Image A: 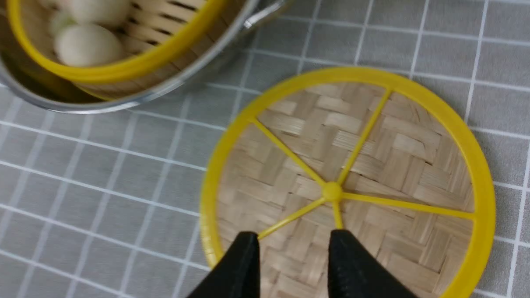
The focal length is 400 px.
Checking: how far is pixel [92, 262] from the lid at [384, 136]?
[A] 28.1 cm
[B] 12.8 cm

[A] 28.1 cm

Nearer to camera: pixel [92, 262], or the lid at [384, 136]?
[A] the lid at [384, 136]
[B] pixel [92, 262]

[A] the lid at [384, 136]

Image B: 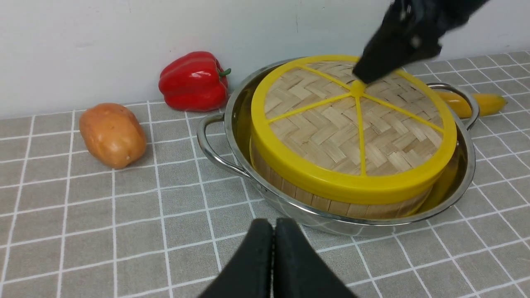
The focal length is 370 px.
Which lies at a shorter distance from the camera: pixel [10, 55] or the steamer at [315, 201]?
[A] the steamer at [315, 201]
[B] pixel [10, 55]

[A] the steamer at [315, 201]

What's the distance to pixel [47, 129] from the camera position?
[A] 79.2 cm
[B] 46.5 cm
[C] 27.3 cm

[B] 46.5 cm

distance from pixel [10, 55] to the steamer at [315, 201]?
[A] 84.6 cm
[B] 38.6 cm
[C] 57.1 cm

[B] 38.6 cm

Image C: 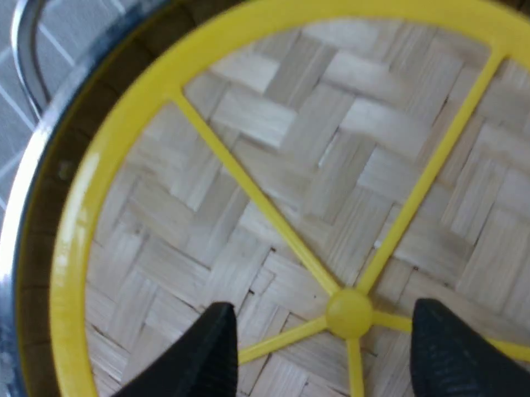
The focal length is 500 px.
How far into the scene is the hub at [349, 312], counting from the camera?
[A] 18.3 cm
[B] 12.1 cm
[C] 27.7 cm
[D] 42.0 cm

[A] 18.3 cm

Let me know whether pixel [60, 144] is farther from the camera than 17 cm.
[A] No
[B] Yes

[B] Yes

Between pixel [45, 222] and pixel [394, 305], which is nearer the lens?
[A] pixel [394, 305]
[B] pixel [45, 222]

[A] pixel [394, 305]

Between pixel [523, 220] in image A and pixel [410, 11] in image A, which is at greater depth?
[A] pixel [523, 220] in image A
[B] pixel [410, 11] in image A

[B] pixel [410, 11] in image A

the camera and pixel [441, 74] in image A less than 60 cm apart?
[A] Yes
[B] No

[A] Yes

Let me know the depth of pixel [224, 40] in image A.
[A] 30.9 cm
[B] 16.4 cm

[A] 30.9 cm

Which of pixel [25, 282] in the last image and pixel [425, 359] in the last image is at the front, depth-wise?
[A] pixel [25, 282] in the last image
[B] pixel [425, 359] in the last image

[B] pixel [425, 359] in the last image

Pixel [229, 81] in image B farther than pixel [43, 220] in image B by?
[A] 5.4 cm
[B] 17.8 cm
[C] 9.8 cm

[B] 17.8 cm

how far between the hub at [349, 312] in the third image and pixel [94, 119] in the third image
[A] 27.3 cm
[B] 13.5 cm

[B] 13.5 cm

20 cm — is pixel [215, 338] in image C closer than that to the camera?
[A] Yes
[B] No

[A] Yes

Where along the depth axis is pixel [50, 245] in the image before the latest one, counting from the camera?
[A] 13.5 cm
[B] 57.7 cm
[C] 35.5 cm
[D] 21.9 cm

[C] 35.5 cm

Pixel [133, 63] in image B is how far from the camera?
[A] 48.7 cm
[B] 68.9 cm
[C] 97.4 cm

[A] 48.7 cm

